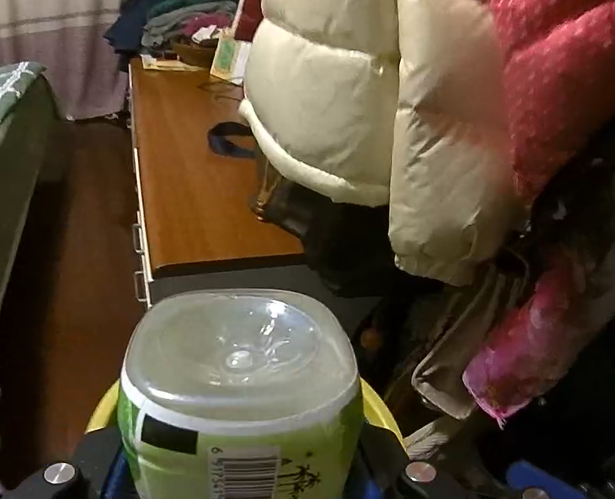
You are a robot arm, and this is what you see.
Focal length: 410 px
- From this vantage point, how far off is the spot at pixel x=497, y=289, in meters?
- 0.335 m
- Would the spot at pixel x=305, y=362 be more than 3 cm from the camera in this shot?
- Yep
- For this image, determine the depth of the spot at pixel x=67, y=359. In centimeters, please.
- 103.8 cm
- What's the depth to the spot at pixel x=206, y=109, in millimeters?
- 1156 mm
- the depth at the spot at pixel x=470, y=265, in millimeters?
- 307 mm
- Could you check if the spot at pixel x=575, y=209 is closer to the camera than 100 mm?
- Nope
